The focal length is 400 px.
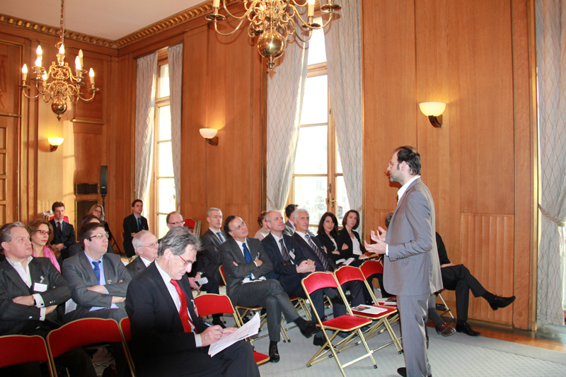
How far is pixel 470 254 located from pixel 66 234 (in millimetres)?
5981

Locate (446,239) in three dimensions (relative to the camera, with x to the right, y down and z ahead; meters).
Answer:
(2.04, 0.63, 5.01)

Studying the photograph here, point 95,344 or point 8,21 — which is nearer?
point 95,344

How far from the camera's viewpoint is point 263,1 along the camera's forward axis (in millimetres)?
3262

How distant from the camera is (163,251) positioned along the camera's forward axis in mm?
2461

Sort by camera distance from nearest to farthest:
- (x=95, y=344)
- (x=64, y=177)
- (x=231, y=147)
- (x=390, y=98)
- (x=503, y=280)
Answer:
(x=95, y=344)
(x=503, y=280)
(x=390, y=98)
(x=231, y=147)
(x=64, y=177)

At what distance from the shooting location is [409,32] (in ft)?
17.4

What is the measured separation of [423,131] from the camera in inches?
204

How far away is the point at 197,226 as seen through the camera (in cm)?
772

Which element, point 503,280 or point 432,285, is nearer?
point 432,285

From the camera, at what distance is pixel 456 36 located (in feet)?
16.2

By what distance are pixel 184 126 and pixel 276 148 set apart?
256cm

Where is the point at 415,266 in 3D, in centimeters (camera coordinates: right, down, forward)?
(94, 55, 286)

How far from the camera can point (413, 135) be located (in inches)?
207

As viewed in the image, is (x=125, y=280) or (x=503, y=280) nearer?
(x=125, y=280)

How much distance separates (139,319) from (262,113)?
516 centimetres

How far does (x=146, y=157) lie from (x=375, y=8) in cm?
603

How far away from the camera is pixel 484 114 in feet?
15.6

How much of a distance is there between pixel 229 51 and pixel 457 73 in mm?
4163

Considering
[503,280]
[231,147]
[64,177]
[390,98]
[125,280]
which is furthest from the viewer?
[64,177]

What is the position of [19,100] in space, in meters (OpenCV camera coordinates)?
(-5.62, -1.87, 8.59)

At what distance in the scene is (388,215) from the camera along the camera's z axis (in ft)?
15.9

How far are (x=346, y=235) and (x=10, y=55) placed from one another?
8.02m
